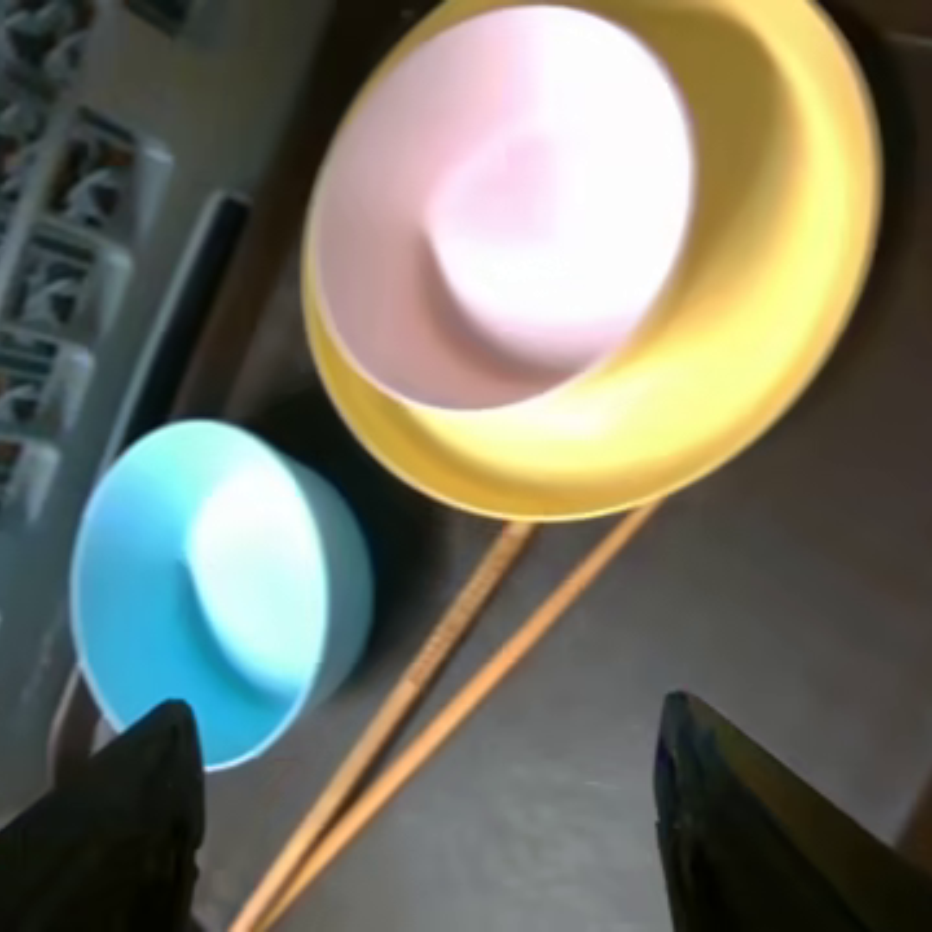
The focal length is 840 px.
To get my fingers lined up with the round yellow plate near (x=560, y=456), which way and how far do I move sideways?
Should be 4.6 centimeters to the right.
With 17 centimeters more along my pointing direction, would I still be short of the light blue bowl near (x=221, y=552)? (Y/N)
Y.
What's the remaining forward stroke to the round yellow plate near (x=560, y=456)?
About 17.4 centimeters.
Estimate the left/right move needed to align the gripper with the light blue bowl near (x=221, y=552).
Approximately 7.8 centimeters to the left.
